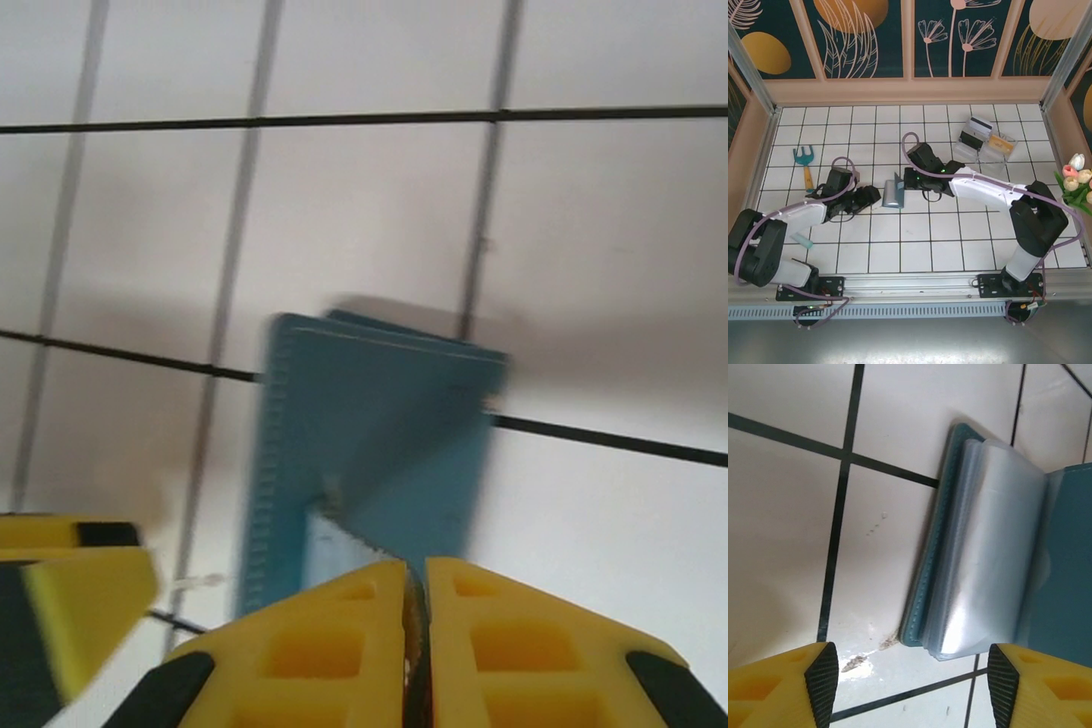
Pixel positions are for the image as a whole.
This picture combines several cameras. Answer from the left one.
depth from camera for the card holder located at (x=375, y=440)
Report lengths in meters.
0.144 meters
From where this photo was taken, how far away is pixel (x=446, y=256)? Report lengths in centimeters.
20.1 centimeters
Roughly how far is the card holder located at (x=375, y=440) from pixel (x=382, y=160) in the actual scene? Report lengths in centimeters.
11.6 centimeters
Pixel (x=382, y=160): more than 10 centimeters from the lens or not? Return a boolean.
True
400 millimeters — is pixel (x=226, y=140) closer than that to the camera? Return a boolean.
True
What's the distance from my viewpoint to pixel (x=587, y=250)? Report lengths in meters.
0.181 meters
